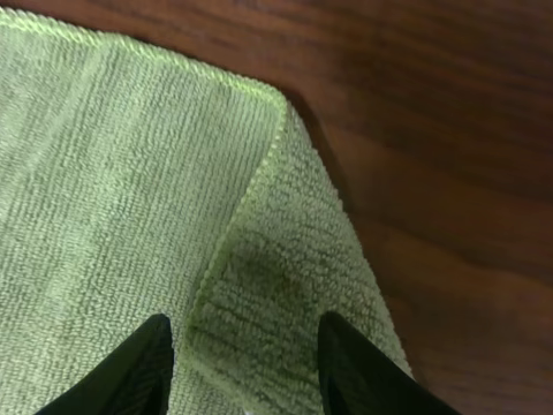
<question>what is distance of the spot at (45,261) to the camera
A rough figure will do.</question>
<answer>About 11 cm</answer>
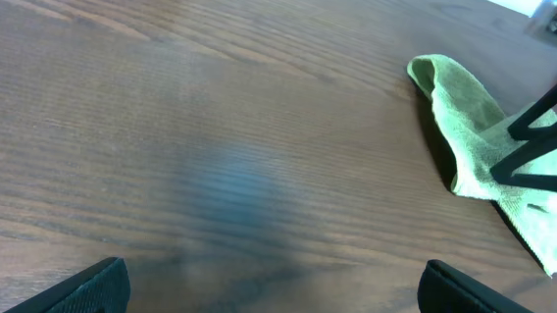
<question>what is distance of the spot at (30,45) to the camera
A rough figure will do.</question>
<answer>About 23 cm</answer>
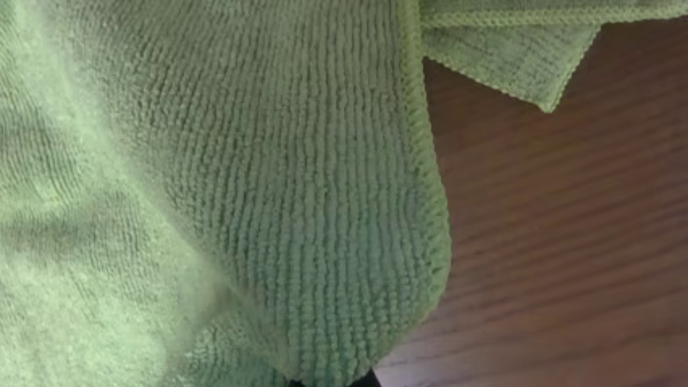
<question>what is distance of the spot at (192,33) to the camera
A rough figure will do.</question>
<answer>About 14 cm</answer>
